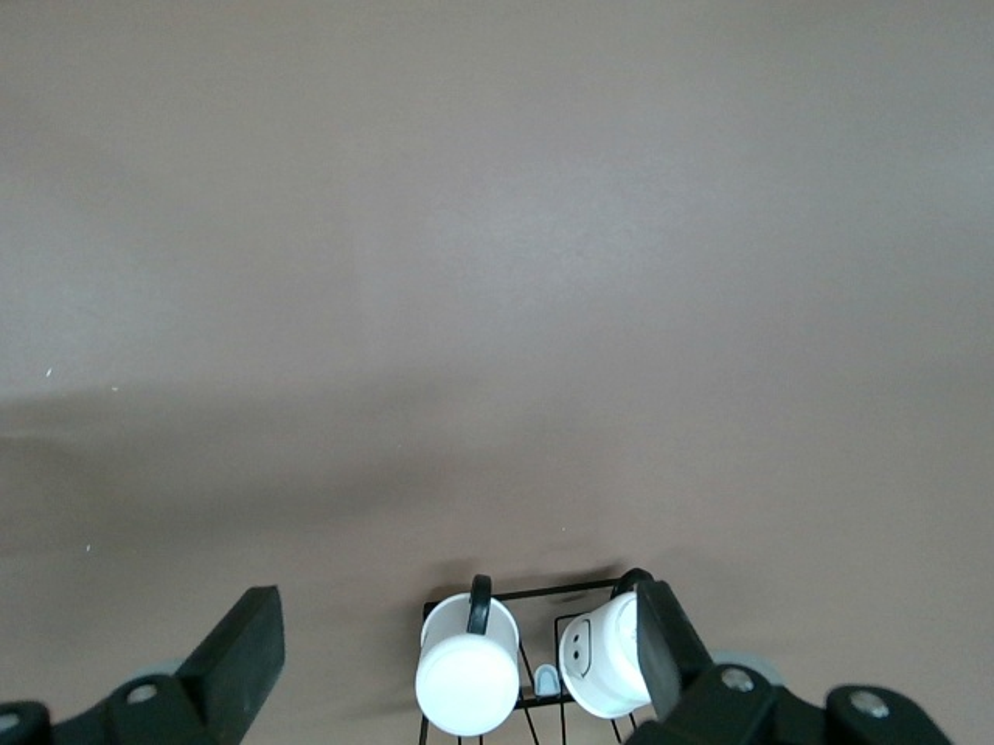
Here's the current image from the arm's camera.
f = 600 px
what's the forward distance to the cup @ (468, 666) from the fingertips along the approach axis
30.8 centimetres in the pointing direction.
